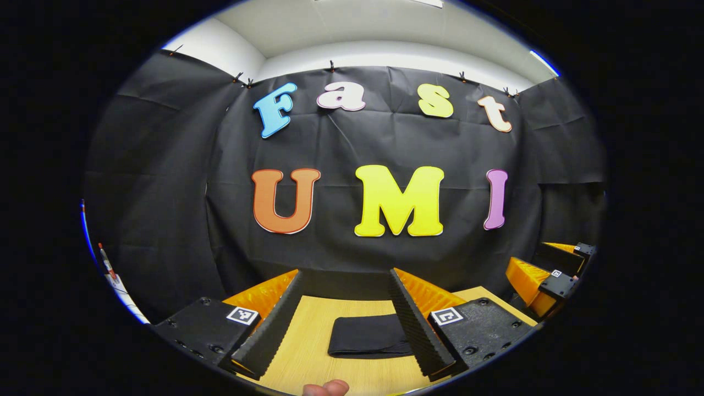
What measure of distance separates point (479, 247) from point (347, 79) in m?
1.095

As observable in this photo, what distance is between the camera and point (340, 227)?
2.080 feet

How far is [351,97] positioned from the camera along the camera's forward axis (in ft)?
2.193

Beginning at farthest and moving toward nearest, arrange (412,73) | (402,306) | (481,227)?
(412,73), (481,227), (402,306)

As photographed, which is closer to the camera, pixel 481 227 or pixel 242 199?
pixel 481 227

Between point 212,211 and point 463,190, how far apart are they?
3.681 feet

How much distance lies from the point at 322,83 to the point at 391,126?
18.46 inches

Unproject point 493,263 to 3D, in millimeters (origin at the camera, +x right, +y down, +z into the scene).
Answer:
(666, 322, 568)

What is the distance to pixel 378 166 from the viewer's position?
62.9 centimetres

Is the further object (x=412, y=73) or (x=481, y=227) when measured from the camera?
(x=412, y=73)

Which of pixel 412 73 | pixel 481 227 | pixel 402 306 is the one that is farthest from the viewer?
pixel 412 73

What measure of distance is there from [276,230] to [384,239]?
0.423 m

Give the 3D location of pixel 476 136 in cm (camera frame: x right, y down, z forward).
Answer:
(55.9, -33.0, 58.1)

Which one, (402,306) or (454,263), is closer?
(402,306)

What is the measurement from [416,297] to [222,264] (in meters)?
0.948

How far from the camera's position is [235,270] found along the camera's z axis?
68.2 cm

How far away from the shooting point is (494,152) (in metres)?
0.556

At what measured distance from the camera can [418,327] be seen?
0.060 meters

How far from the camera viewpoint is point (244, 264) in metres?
0.682

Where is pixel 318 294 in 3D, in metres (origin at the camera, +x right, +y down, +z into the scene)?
(-0.134, 0.443, 0.641)

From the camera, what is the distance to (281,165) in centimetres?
68.5

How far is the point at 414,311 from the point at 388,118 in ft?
2.451

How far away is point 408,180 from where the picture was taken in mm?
616
